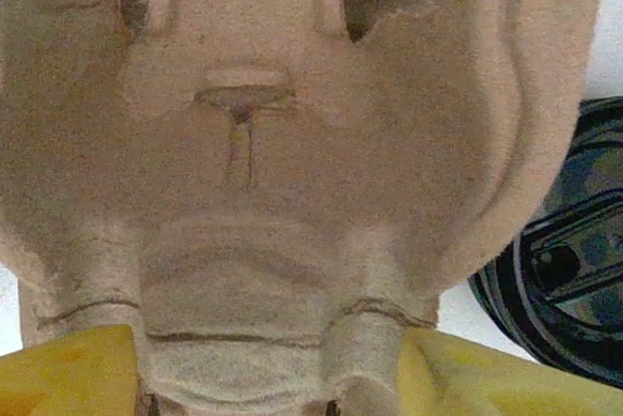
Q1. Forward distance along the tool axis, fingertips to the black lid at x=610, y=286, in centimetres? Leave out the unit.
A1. 8

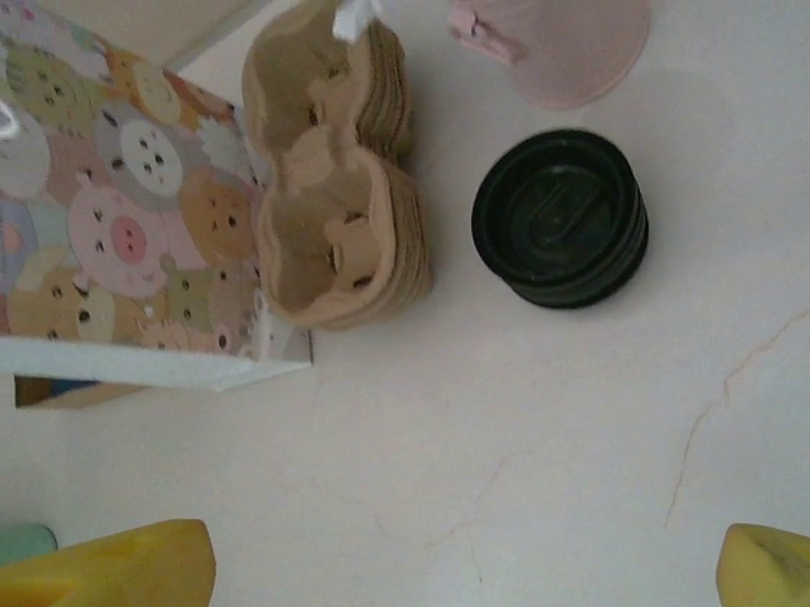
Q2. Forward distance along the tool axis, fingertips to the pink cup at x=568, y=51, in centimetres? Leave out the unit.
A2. 28

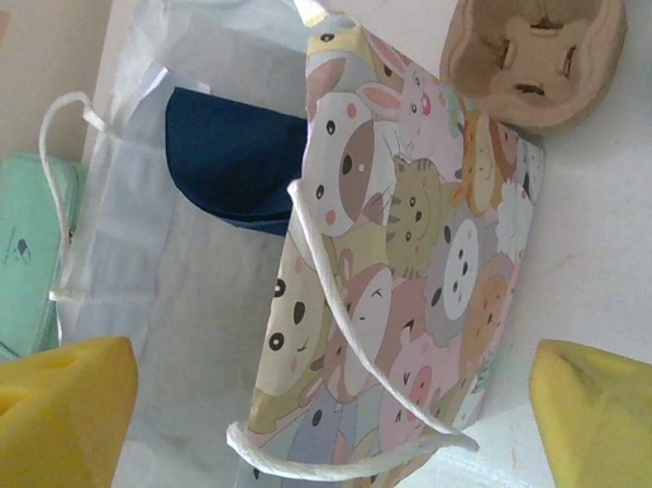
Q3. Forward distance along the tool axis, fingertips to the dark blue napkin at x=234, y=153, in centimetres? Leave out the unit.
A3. 16

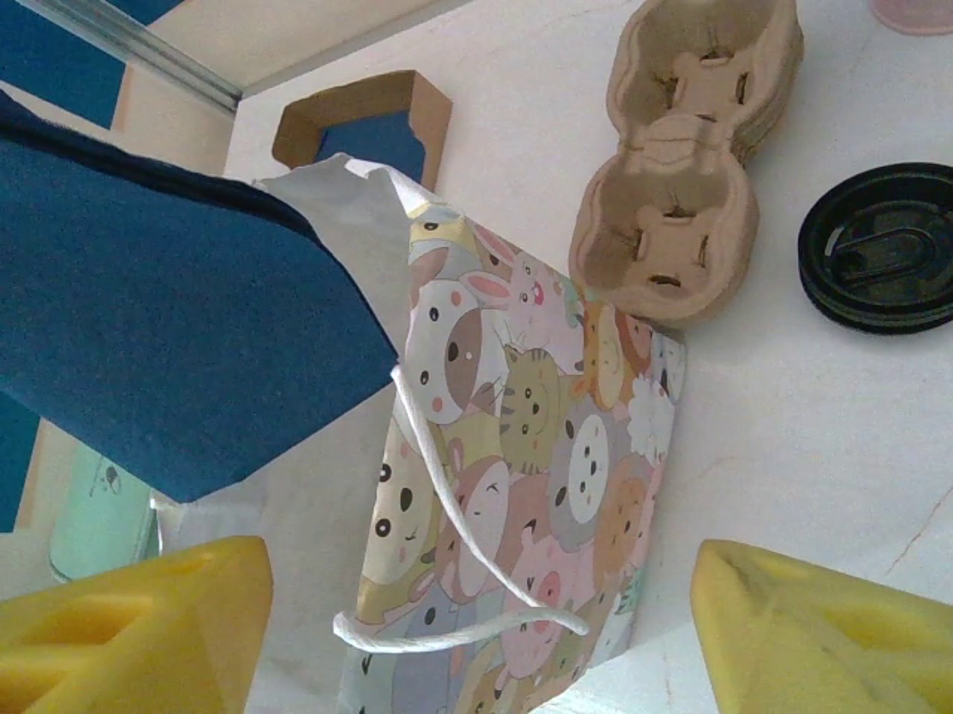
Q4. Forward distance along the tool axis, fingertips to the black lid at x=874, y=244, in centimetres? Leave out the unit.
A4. 25

